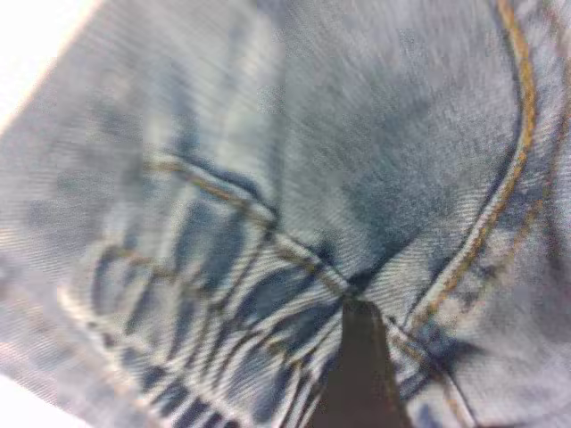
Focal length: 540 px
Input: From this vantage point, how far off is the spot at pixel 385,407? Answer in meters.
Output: Roughly 0.084 meters
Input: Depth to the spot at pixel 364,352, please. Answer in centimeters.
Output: Roughly 10.1 centimeters
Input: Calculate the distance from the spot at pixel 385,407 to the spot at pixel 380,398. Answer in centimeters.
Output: Roughly 0.3 centimeters
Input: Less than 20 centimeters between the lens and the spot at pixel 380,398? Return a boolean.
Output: True
